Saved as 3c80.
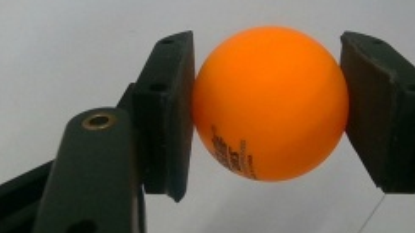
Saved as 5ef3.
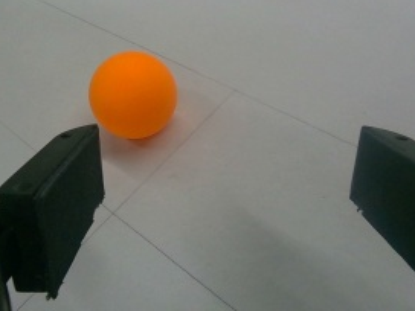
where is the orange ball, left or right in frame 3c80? Right
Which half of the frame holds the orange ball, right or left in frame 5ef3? Left
